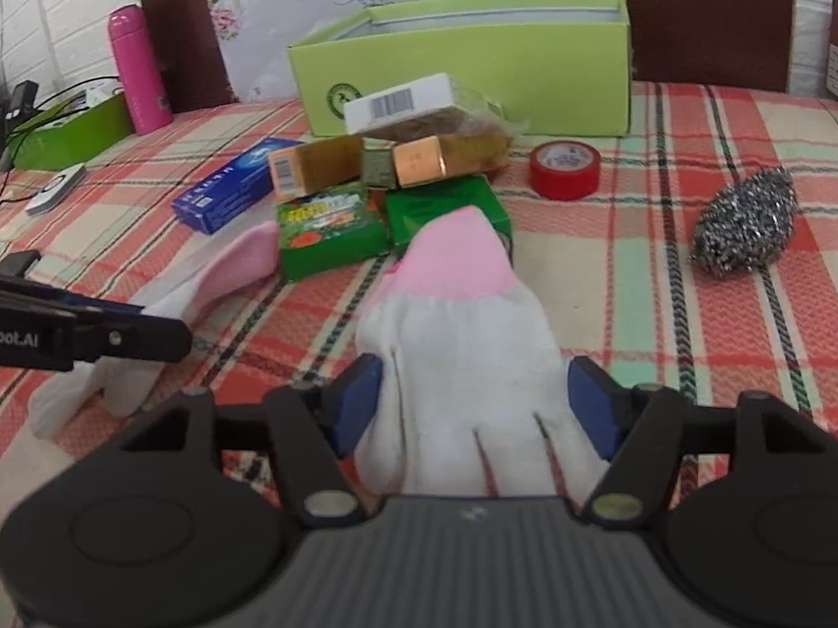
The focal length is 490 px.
Query: depth check: the brown box near (444,156) vs the pink bottle, which is farther
Result: The pink bottle.
Query: Can I get the width of the brown box near (444,156)?
Result: 2.4 cm.
Query: If you measured straight from the pink bottle near (127,25) to the brown box near (444,156) with a ruler, what would you get?
Result: 59.8 cm.
